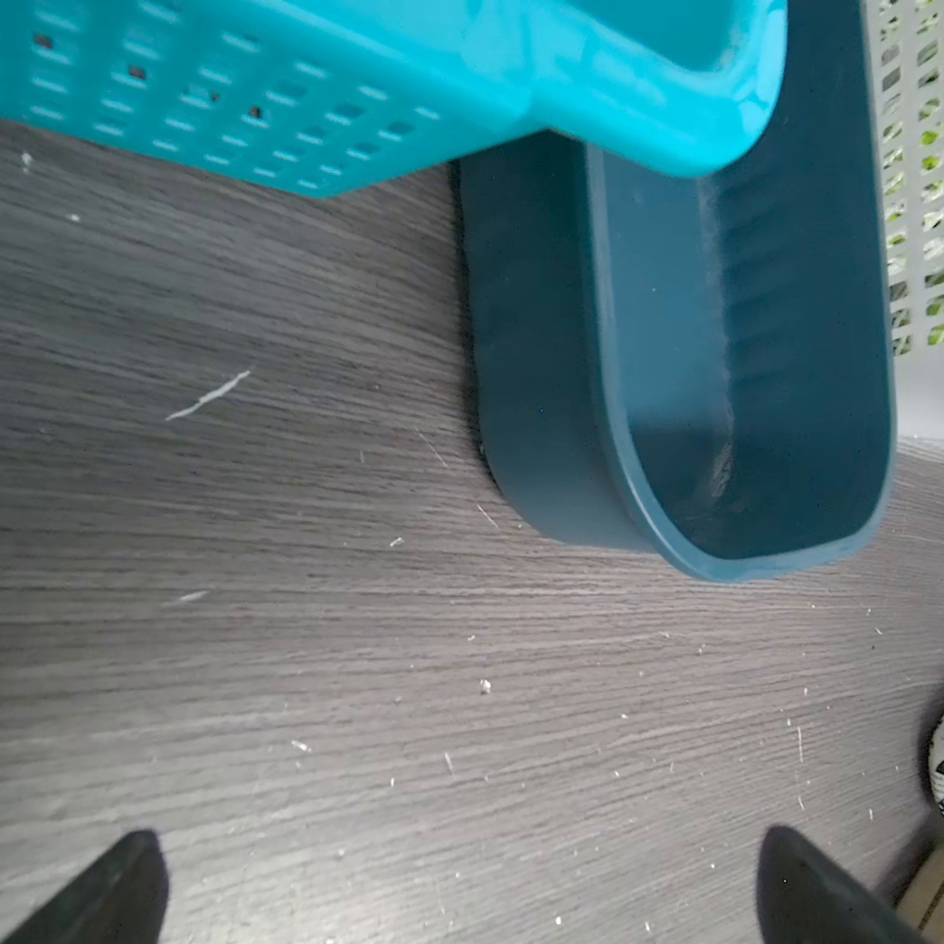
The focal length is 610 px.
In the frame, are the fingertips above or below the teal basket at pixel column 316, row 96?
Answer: Below.
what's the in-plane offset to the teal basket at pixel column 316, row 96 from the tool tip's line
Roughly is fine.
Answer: 23 mm left, then 102 mm up.
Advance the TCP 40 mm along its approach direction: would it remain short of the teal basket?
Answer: Yep.
